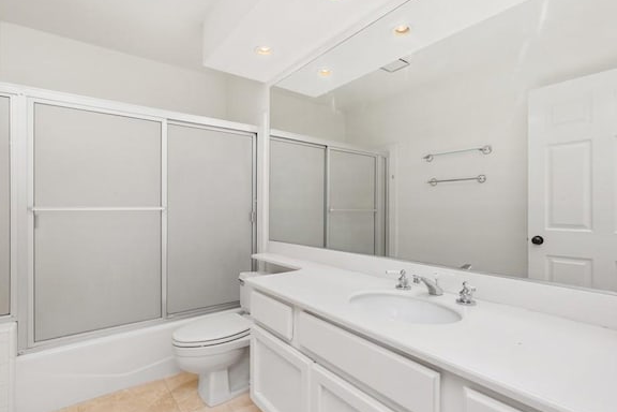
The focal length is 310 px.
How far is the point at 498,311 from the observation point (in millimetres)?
1080

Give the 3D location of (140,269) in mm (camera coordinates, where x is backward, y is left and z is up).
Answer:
(-2059, 1144, -435)

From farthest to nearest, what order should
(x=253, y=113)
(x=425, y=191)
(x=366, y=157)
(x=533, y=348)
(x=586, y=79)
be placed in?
1. (x=253, y=113)
2. (x=366, y=157)
3. (x=425, y=191)
4. (x=586, y=79)
5. (x=533, y=348)

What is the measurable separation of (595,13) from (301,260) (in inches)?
69.3

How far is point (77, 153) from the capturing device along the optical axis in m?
1.86

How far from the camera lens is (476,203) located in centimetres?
133

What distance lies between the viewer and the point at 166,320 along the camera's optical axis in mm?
2139

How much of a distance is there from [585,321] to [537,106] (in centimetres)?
73

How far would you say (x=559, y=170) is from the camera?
1085mm

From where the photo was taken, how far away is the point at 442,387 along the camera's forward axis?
78 centimetres

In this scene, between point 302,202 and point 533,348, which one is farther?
point 302,202

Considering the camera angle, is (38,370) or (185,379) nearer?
(38,370)

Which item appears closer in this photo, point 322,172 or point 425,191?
point 425,191

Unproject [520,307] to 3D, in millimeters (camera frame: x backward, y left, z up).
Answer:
(-1118, -755, -363)

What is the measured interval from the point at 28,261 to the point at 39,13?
164 centimetres

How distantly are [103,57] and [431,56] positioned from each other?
2537mm

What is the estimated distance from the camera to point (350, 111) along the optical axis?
6.18 ft

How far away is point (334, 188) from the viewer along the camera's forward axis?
206 centimetres

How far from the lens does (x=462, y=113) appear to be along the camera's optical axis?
137cm

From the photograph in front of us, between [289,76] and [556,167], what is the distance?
1.70 meters

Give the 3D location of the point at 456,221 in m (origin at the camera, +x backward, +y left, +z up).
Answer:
(-1.39, -0.66, -0.07)

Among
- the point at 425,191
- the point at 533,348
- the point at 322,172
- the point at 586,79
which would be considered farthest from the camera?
the point at 322,172

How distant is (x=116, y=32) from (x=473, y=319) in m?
2.88
